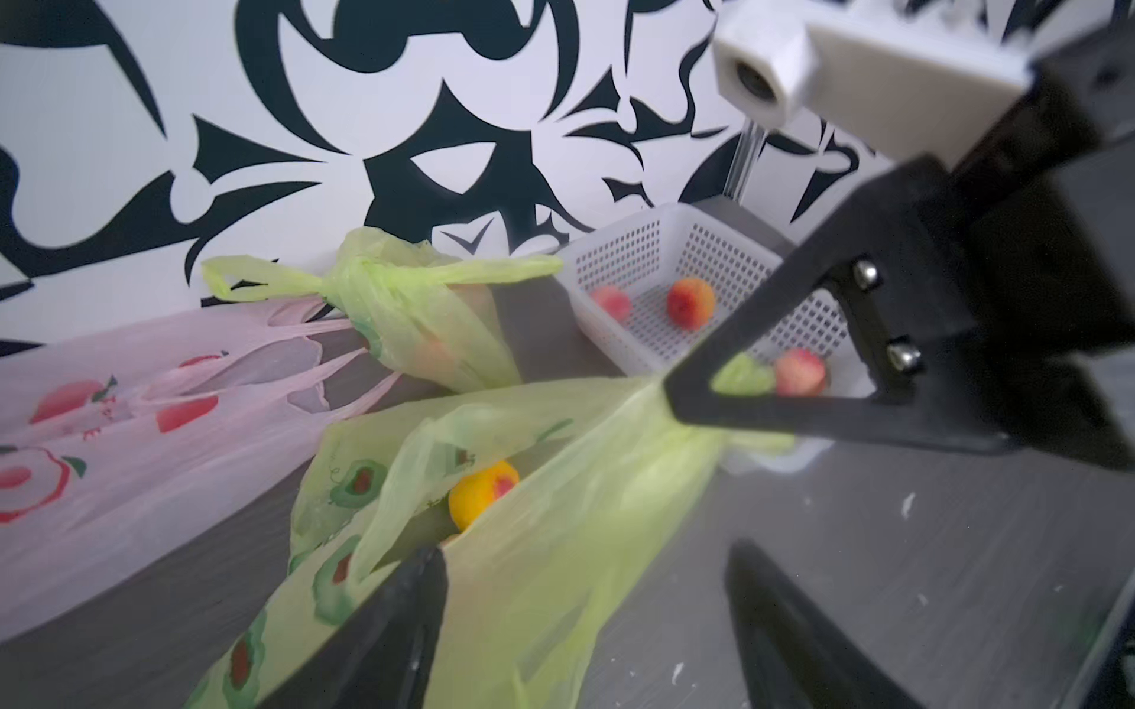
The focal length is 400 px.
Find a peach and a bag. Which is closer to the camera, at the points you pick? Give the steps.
Peach: at (691, 301), depth ≈ 53.4 cm
Bag: at (408, 296), depth ≈ 37.8 cm
Comparison: 37.8 < 53.4
Closer: bag
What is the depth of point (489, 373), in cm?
43.5
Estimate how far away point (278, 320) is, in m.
0.50
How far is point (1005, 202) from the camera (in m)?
0.08
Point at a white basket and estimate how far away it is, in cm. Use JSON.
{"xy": [671, 242], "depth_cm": 61.8}
